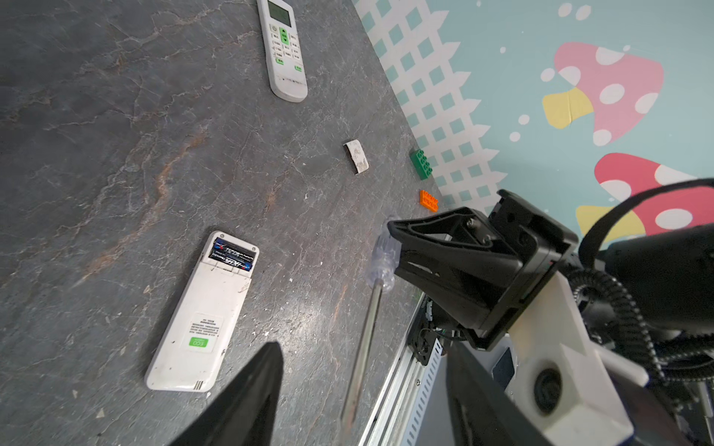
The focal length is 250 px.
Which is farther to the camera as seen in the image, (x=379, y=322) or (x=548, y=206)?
(x=548, y=206)

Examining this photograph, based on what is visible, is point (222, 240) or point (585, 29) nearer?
point (222, 240)

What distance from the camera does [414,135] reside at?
0.688 metres

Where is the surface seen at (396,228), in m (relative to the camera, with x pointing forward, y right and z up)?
(0.168, 0.023, -0.008)

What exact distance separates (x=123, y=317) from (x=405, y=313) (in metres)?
0.408

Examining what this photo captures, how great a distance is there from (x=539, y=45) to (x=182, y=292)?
26.23 inches

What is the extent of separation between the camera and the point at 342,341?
1.212 ft

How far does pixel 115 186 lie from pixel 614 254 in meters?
0.408

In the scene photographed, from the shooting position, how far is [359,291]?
41.0 centimetres

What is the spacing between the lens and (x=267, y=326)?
29.9cm

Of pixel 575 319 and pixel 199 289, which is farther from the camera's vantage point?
pixel 199 289

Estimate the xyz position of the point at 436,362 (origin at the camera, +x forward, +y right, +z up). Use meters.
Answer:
(0.523, 0.157, -0.287)

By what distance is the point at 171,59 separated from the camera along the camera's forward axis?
0.905 ft

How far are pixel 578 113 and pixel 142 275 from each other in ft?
2.355

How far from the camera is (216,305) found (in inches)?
9.93

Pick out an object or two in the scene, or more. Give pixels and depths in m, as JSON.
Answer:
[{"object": "orange brick", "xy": [428, 201], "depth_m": 0.604}, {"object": "batteries", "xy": [231, 256], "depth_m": 0.273}]

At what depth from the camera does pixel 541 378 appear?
0.117m

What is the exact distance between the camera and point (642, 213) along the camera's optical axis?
0.509 meters
